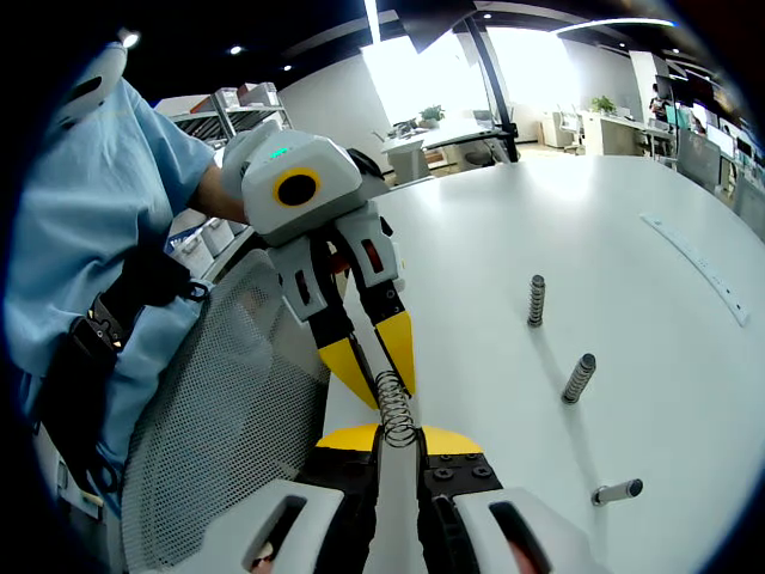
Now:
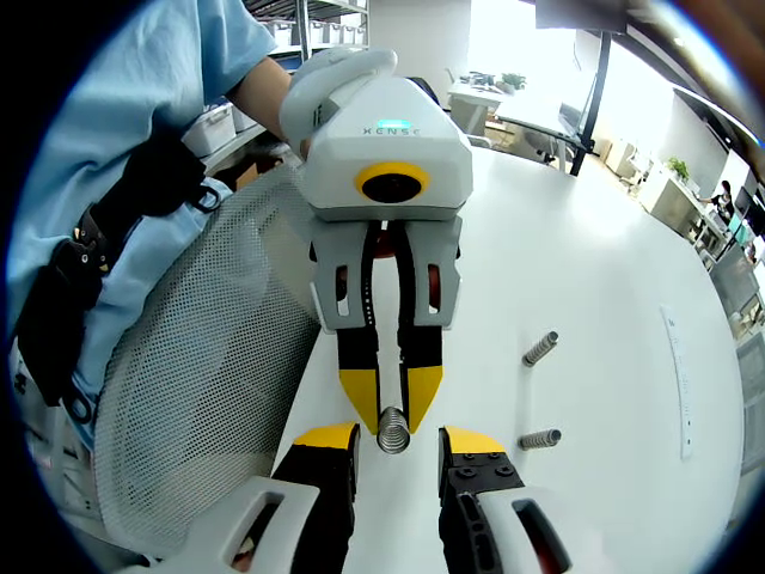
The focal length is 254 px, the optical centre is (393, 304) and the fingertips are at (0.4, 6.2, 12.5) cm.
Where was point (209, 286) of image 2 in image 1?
[217, 365]
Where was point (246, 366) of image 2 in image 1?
[267, 434]
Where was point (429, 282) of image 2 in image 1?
[367, 253]
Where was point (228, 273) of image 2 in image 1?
[232, 353]
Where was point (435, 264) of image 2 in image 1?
[367, 239]
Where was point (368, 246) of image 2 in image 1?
[315, 252]
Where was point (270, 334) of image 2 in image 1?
[283, 403]
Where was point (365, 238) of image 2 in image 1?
[309, 246]
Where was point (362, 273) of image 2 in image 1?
[315, 271]
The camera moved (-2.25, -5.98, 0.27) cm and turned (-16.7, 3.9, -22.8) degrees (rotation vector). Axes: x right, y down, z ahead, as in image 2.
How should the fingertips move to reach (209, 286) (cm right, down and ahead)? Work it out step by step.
In image 1: (217, 365)
Lens distortion: large, but it mostly cancels out here
Corrected for the turn = (217, 365) rotated by (16.7, -3.9, 22.8) degrees = (192, 212)
Shift in y = 212 - 286 = -74 px
Pixels from centre = 212 - 304 = -92 px
Depth = (focal length * move down - pixels from centre * move ahead) / shift = (254 * (-5.98) - (-92) * 0.27) / (-74) = (-1518.92 - (-24.84)) / (-74) = -1494.08 / (-74) = 20.2 cm
Right of the camera ~ -18.1 cm
Down from the camera ~ -1.8 cm
From the fingertips = (right, down, depth) - fingertips = (-18.1, -1.8, 20.2) - (0.4, 6.2, 12.5) = (-18.5, -8.0, 7.7) cm
If I closed now, would that point be between the fingertips? no
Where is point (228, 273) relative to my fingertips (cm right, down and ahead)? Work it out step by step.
In image 1: (232, 353)
Lens distortion: large, but it mostly cancels out here
Corrected for the turn = (232, 353) rotated by (16.7, -3.9, 22.8) degrees = (211, 206)
Shift in y = 206 - 273 = -67 px
Pixels from centre = 206 - 304 = -98 px
Depth = (focal length * move down - pixels from centre * move ahead) / shift = (254 * (-5.98) - (-98) * 0.27) / (-67) = (-1518.92 - (-26.46)) / (-67) = -1492.46 / (-67) = 22.3 cm
Right of the camera ~ -17.2 cm
Down from the camera ~ -3.2 cm
From the fingertips = (right, down, depth) - fingertips = (-17.2, -3.2, 22.3) - (0.4, 6.2, 12.5) = (-17.6, -9.4, 9.8) cm
If I closed now, would that point be between the fingertips? no
